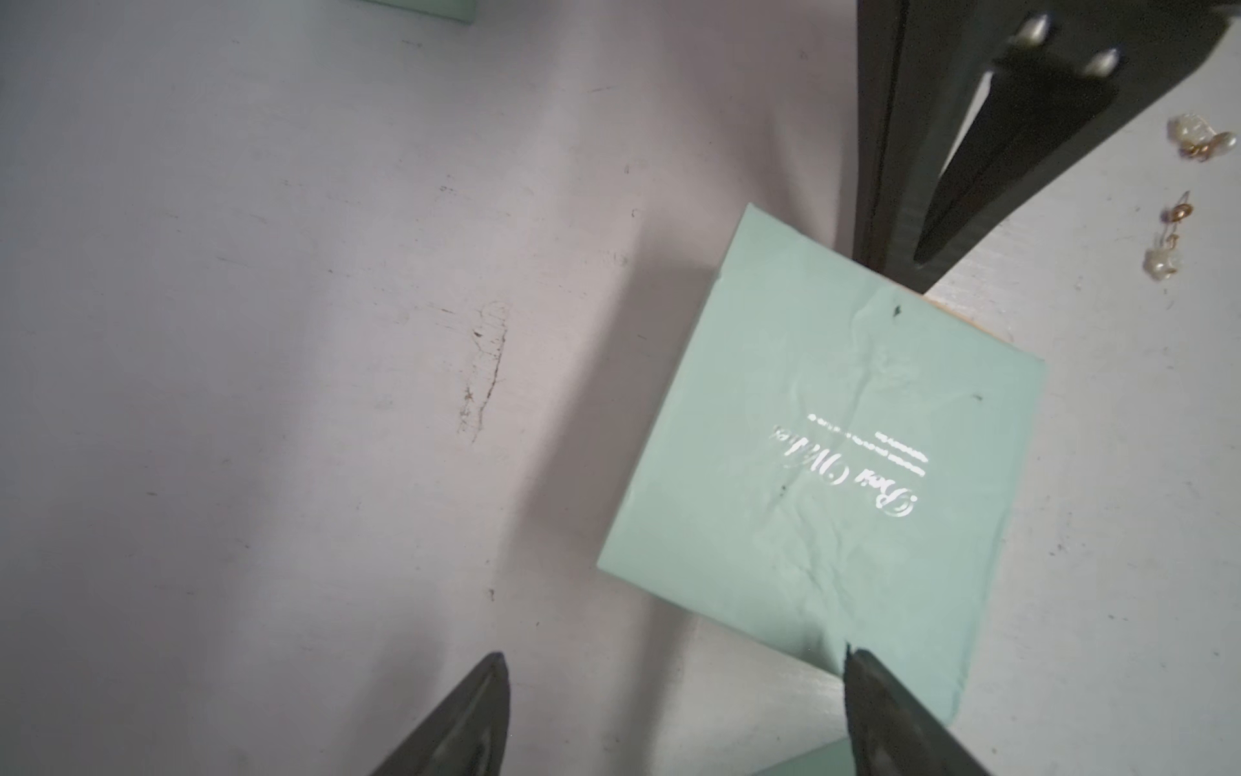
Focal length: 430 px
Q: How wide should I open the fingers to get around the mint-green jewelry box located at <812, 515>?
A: 0.088 meters
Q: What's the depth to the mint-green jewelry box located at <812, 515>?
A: 0.101 meters
